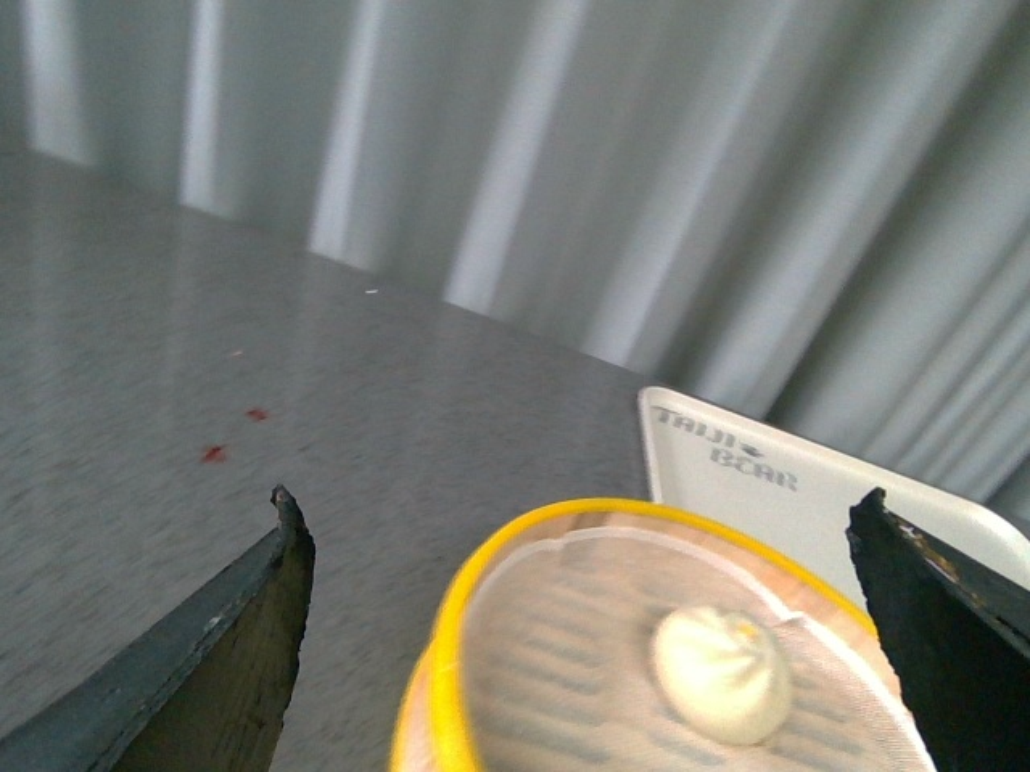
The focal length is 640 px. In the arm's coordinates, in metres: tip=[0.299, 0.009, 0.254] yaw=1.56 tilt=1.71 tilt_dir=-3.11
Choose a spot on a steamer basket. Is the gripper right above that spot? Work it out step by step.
Steamer basket: pixel (436, 658)
Where the gripper would land: below the image
Offset right in the image ~ 0.004 m
Offset up in the image ~ 0.073 m
Image right, in the arm's axes = (cos(yaw), sin(yaw)) = (cos(1.56), sin(1.56)) = (0.011, 1.000)
Image up, in the arm's axes = (-sin(yaw), cos(yaw)) = (-1.000, 0.011)
Move = offset right * image right + offset up * image up = 0.004 * (0.011, 1.000) + 0.073 * (-1.000, 0.011) = (-0.073, 0.005) m
Goal = tip + move = (0.299, 0.009) + (-0.073, 0.005) = (0.226, 0.014) m
Distance to move = sqrt((-0.073)**2 + 0.005**2) = 0.073 m
Lined up (within 0.02 m)? 0.073 >= 0.02, so no
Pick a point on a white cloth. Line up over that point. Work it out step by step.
White cloth: pixel (547, 645)
Where the gripper would land: below the image
Offset right in the image ~ 0.058 m
Offset up in the image ~ 0.127 m
Image right, in the arm's axes = (cos(yaw), sin(yaw)) = (cos(1.56), sin(1.56)) = (0.011, 1.000)
Image up, in the arm's axes = (-sin(yaw), cos(yaw)) = (-1.000, 0.011)
Move = offset right * image right + offset up * image up = 0.058 * (0.011, 1.000) + 0.127 * (-1.000, 0.011) = (-0.126, 0.059) m
Goal = tip + move = (0.299, 0.009) + (-0.126, 0.059) = (0.173, 0.068) m
Distance to move = sqrt((-0.126)**2 + 0.059**2) = 0.139 m
Already lined up (within 0.02 m)? 0.139 >= 0.02, so no
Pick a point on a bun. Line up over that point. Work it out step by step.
Bun: pixel (720, 673)
Where the gripper would land: below the image
Offset right in the image ~ 0.118 m
Offset up in the image ~ 0.106 m
Image right, in the arm's axes = (cos(yaw), sin(yaw)) = (cos(1.56), sin(1.56)) = (0.011, 1.000)
Image up, in the arm's axes = (-sin(yaw), cos(yaw)) = (-1.000, 0.011)
Move = offset right * image right + offset up * image up = 0.118 * (0.011, 1.000) + 0.106 * (-1.000, 0.011) = (-0.105, 0.119) m
Goal = tip + move = (0.299, 0.009) + (-0.105, 0.119) = (0.194, 0.128) m
Distance to move = sqrt((-0.105)**2 + 0.119**2) = 0.159 m
Already lined up (within 0.02 m)? 0.159 >= 0.02, so no
